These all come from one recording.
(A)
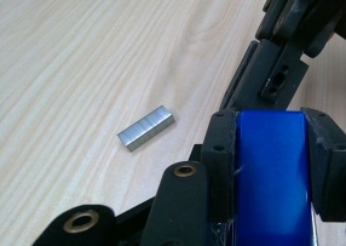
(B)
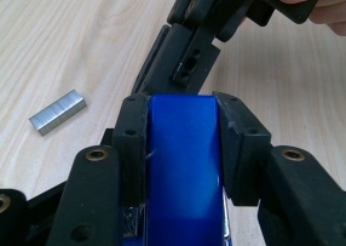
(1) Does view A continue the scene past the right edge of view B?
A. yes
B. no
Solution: B
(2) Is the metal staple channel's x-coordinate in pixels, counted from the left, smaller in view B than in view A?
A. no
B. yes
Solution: B
